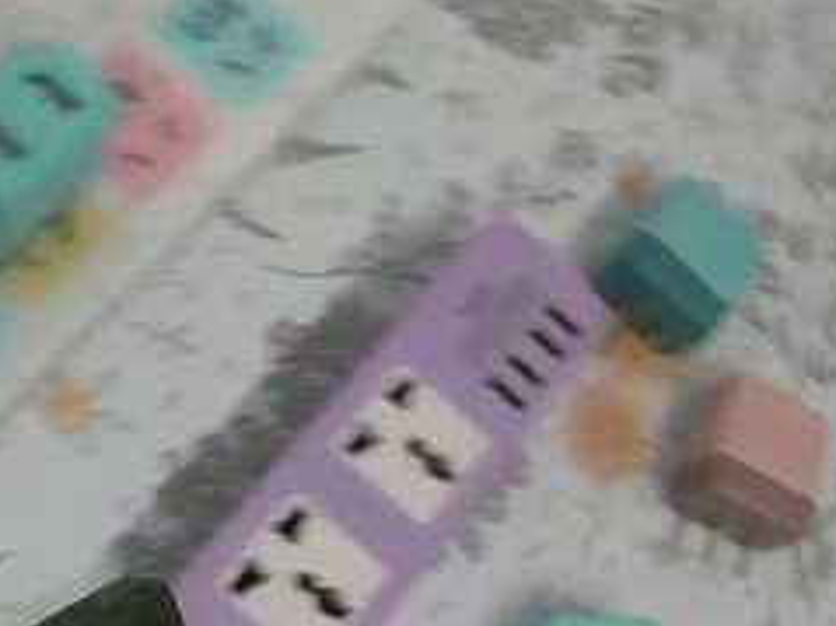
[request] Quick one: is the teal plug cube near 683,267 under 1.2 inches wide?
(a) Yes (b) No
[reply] (b)
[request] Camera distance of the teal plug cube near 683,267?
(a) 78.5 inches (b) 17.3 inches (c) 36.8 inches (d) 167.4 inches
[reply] (b)
